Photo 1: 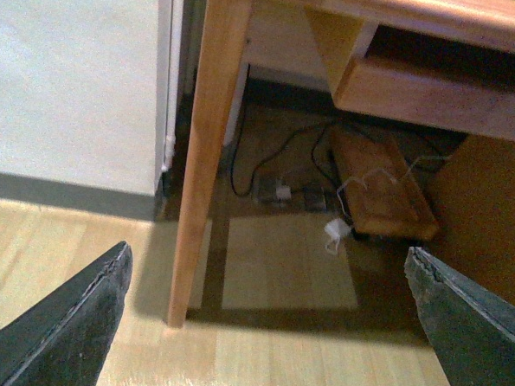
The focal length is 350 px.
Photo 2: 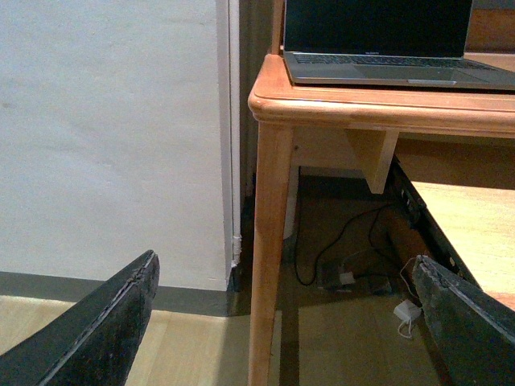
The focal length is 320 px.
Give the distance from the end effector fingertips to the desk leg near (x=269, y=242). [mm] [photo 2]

334

